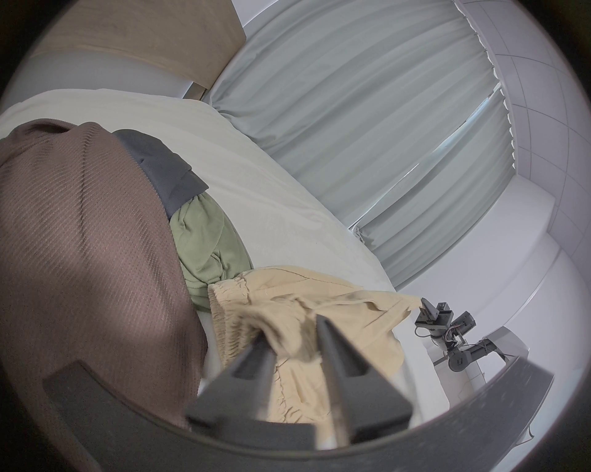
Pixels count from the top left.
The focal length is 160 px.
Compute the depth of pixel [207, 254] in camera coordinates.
13.9 cm

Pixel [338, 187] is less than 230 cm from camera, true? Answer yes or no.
yes

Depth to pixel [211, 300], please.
12.4 cm

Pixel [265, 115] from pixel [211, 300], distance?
105.7 cm

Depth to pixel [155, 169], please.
12.1 cm

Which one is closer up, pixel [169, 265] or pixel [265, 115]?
pixel [169, 265]

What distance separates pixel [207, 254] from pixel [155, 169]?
10.3 cm

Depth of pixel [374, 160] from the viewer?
101.7 cm

